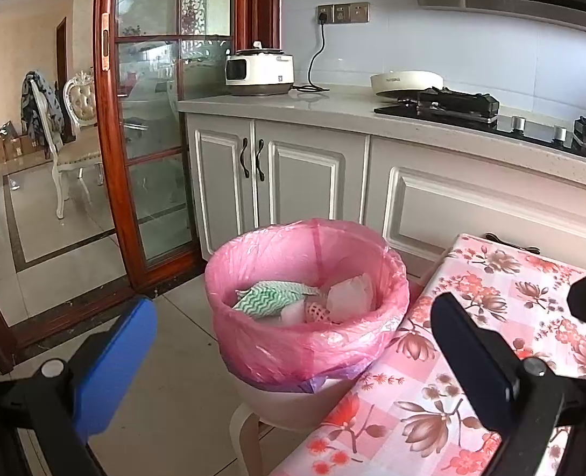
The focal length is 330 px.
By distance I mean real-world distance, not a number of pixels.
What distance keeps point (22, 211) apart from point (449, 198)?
305.2 cm

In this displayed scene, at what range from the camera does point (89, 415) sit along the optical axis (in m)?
0.066

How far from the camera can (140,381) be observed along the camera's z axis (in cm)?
96.5

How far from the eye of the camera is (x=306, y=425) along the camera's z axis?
0.402m

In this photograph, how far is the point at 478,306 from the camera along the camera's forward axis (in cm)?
42.4

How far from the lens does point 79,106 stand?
266.5 cm

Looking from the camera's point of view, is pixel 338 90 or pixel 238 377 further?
pixel 338 90

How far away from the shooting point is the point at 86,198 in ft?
7.805

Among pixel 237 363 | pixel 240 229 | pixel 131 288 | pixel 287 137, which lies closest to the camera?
pixel 237 363

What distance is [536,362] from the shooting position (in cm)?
6.8

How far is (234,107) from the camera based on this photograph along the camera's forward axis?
37.17 inches

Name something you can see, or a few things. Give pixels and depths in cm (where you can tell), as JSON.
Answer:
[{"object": "green zigzag wrapper", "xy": [272, 296], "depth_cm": 43.0}, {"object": "rice cooker", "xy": [261, 72], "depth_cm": 112.7}, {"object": "pink bag", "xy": [306, 335], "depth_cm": 29.8}, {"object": "wood-framed glass sliding door", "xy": [145, 120]}]

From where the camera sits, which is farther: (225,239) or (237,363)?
(225,239)

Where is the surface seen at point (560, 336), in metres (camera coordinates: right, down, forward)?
(0.373, 0.151, 0.339)

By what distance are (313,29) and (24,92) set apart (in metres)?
2.060

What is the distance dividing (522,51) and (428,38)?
1.185 ft

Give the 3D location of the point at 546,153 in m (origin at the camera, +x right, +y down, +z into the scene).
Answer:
(0.457, -0.139, 0.453)

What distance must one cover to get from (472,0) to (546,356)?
3.405 feet
